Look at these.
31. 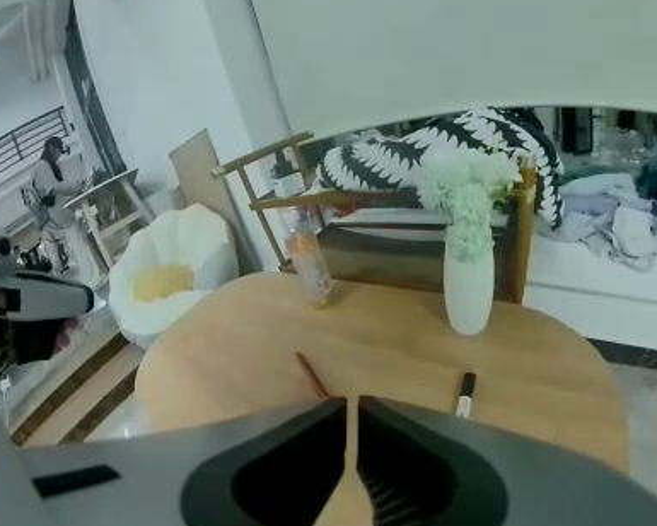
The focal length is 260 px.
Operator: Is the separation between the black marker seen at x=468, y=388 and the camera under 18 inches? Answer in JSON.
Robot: {"estimate": true}
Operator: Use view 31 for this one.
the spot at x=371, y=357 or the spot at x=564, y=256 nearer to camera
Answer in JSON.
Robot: {"estimate": "spot at x=371, y=357"}
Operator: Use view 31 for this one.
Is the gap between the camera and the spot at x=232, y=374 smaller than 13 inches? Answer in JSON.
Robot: {"estimate": false}
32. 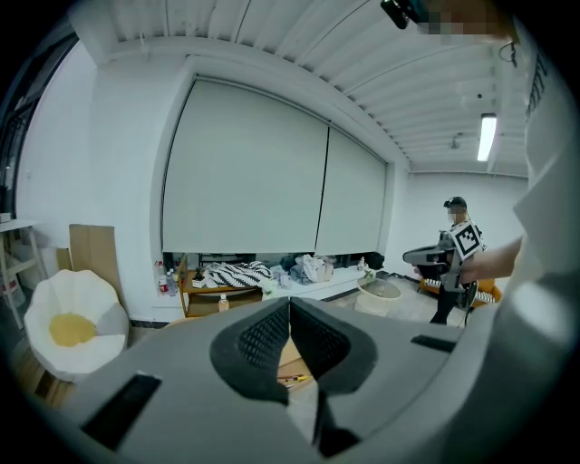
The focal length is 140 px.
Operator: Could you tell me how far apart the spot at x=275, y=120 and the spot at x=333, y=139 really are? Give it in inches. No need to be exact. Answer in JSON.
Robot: {"estimate_in": 36}
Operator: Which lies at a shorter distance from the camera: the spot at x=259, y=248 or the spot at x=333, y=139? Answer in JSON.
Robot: {"estimate": "spot at x=259, y=248"}
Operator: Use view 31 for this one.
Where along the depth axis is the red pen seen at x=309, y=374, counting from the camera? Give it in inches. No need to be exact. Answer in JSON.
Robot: {"estimate_in": 16}
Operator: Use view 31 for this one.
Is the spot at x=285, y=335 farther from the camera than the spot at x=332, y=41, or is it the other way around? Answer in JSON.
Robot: {"estimate": "spot at x=332, y=41"}
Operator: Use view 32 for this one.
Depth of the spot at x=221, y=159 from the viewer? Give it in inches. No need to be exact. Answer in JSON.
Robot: {"estimate_in": 46}
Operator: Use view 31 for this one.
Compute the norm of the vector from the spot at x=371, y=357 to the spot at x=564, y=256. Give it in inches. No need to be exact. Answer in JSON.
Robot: {"estimate_in": 25}
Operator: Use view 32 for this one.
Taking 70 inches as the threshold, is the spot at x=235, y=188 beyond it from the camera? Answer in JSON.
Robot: {"estimate": false}
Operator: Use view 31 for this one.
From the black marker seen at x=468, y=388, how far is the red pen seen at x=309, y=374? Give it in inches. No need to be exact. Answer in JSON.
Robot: {"estimate_in": 10}
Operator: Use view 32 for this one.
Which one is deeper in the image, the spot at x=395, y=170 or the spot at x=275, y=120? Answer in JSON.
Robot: {"estimate": "spot at x=395, y=170"}
